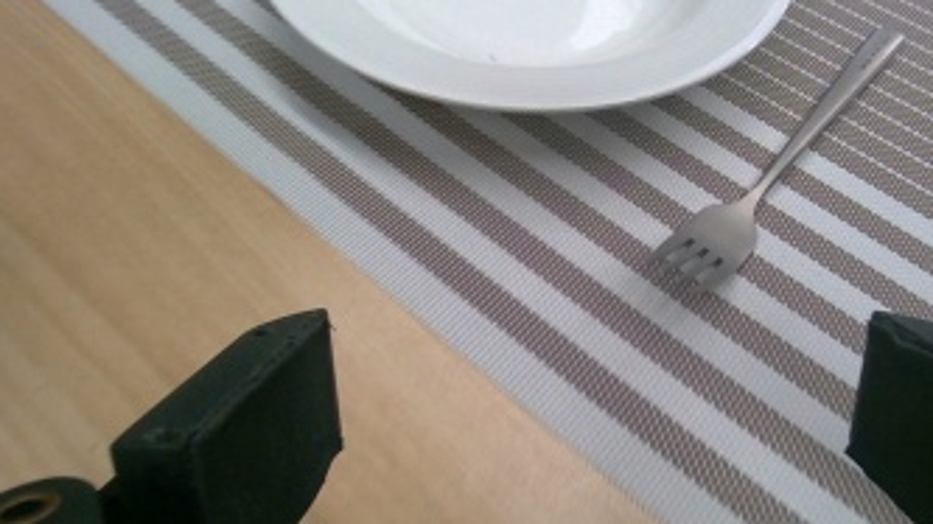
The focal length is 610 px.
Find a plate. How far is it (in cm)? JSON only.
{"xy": [516, 40], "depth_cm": 24.6}
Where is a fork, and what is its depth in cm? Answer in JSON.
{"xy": [707, 247], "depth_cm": 20.8}
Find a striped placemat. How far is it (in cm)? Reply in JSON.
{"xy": [502, 214], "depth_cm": 21.3}
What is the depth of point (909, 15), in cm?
27.5
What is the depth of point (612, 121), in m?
0.236
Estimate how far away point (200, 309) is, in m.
0.191
